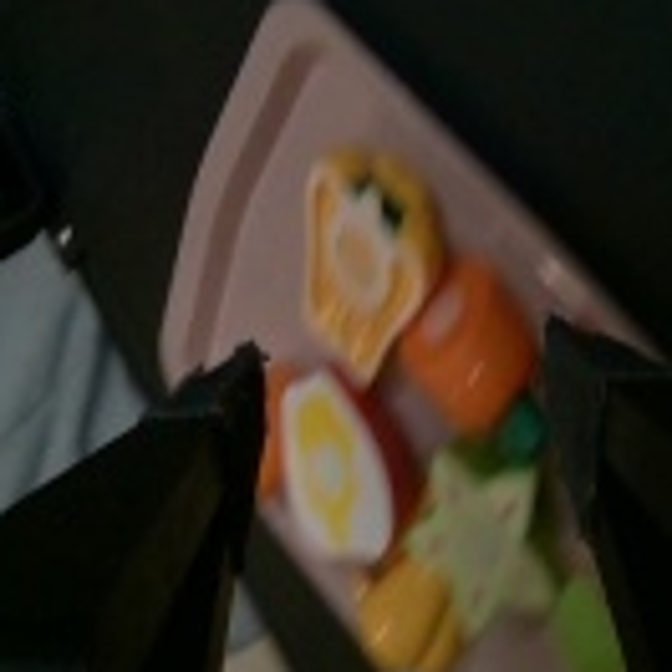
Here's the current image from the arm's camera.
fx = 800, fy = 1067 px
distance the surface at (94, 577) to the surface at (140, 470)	2.1 cm
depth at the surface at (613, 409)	11.3 cm
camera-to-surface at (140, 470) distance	10.0 cm
